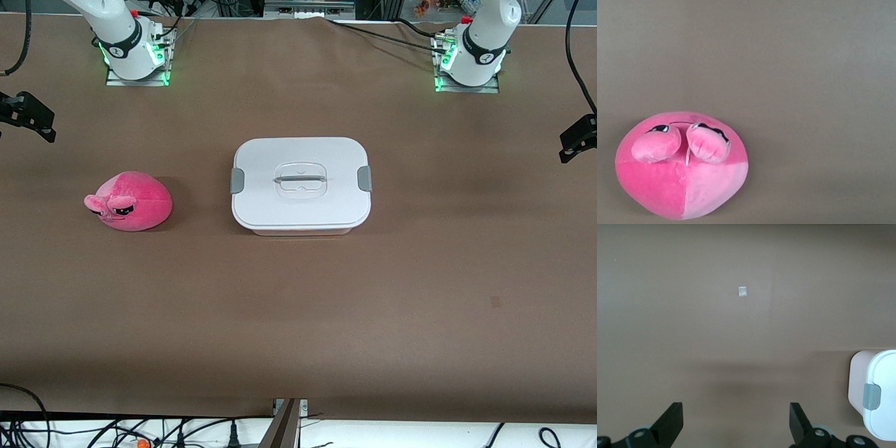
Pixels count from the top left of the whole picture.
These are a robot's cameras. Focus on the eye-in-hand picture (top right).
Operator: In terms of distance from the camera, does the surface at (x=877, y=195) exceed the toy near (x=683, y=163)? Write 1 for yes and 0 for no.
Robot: 1
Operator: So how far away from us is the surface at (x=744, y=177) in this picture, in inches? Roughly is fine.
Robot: It's about 21 inches away.
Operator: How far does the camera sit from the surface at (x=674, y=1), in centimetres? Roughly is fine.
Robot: Roughly 56 centimetres from the viewpoint.
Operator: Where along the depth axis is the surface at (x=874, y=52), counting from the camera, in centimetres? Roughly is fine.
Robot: About 61 centimetres.
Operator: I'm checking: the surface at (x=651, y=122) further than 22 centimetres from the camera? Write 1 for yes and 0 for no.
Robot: 1
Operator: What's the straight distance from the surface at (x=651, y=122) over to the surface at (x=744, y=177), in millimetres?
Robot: Best guess: 154 millimetres.
